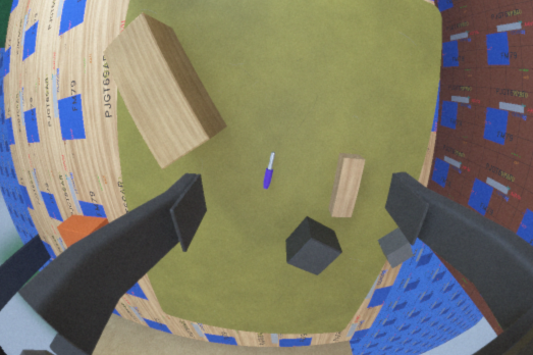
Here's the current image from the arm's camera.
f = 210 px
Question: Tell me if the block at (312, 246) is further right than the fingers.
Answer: yes

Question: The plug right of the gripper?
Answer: no

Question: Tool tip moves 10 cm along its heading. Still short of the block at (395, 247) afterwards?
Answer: no

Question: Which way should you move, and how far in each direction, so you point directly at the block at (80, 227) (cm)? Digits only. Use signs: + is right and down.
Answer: -30.3, 11.6

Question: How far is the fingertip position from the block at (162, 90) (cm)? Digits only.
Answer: 11.8

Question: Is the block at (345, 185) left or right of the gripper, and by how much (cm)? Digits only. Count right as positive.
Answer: 5.4

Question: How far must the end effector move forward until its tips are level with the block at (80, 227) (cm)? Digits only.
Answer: 5.8

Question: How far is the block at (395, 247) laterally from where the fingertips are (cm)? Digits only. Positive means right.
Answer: 12.8

